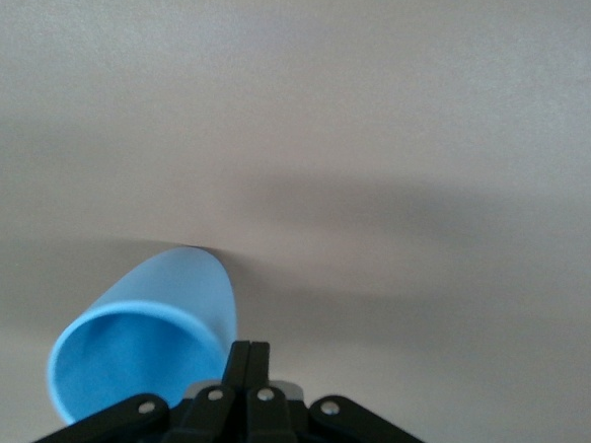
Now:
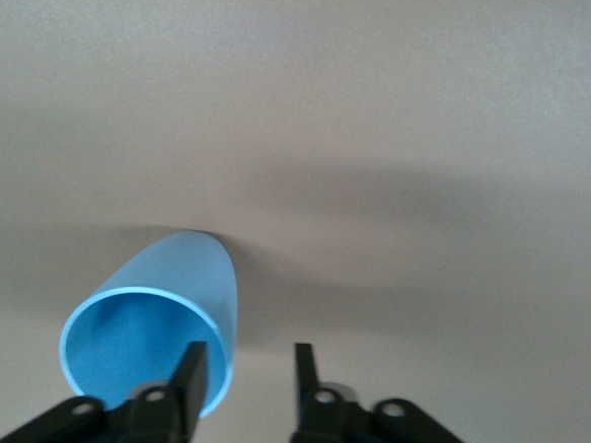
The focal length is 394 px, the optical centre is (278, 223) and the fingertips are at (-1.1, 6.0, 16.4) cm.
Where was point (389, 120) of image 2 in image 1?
[390, 133]
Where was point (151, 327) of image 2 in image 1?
[146, 347]
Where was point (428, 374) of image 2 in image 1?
[432, 393]
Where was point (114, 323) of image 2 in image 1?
[106, 343]
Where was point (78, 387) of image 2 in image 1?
[66, 411]
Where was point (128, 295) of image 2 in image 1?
[122, 313]
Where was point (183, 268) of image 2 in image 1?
[180, 284]
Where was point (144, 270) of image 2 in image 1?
[139, 287]
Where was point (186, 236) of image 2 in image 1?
[181, 252]
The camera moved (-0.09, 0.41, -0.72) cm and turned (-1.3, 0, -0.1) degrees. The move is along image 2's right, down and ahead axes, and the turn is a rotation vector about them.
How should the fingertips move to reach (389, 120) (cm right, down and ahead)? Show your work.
Match in image 1: (390, 133)
Lens distortion: small
Without the rotation = (390, 133) rotated by (1.3, 0, 0.1) degrees = (391, 124)
Disparity in y = 124 - 120 = 4 px, too small to triangulate
Depth by eye ≈ 24.3 cm
Right of the camera = (x - centre x) * depth / focal length = (389 - 278) * 24.3 / 394 = 6.8 cm
Down from the camera = (y - centre y) * depth / focal length = (120 - 223) * 24.3 / 394 = -6.4 cm
Offset = (right, down, depth) - fingertips = (6.8, -6.4, 24.3) - (-1.1, 6.0, 16.4) = (7.9, -12.4, 7.9) cm
If I closed now, would that point be between the fingertips? no
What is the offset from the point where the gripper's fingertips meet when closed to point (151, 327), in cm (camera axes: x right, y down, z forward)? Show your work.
Match in image 1: (146, 347)
Lens distortion: small
Without the rotation = (146, 347) rotated by (1.3, 0, 0.1) degrees = (147, 337)
Disparity in y = 337 - 327 = 10 px
Pixels from centre = 337 - 223 = 114 px
Depth = (focal length * move down - pixels from centre * move ahead) / disparity = (394 * 0.41 - 114 * (-0.72)) / 10 = (161.54 - (-82.08)) / 10 = 243.62 / 10 = 24.4 cm
Right of the camera = (x - centre x) * depth / focal length = (151 - 278) * 24.4 / 394 = -7.9 cm
Down from the camera = (y - centre y) * depth / focal length = (327 - 223) * 24.4 / 394 = 6.4 cm
Offset = (right, down, depth) - fingertips = (-7.9, 6.4, 24.4) - (-1.1, 6.0, 16.4) = (-6.8, 0.4, 8.0) cm
If I closed now, would that point be between the fingertips? no
